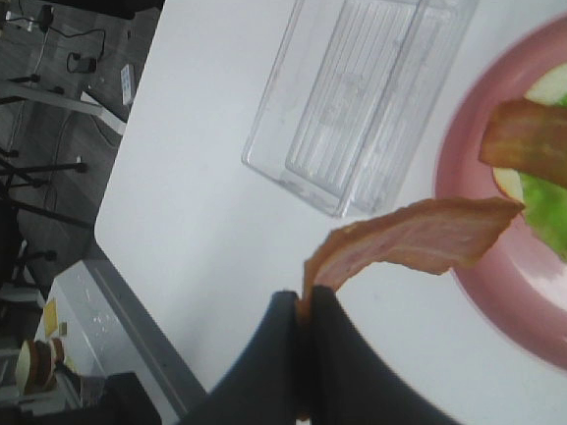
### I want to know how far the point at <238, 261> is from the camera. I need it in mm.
Estimated at 527 millimeters.

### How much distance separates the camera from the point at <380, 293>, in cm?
That's 39.3 centimeters.

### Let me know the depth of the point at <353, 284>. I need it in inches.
It's about 16.3 inches away.

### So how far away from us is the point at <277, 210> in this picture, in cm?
Depth: 49.1 centimeters.

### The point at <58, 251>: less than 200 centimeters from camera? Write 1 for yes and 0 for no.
0

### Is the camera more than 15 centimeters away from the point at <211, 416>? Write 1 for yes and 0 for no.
0

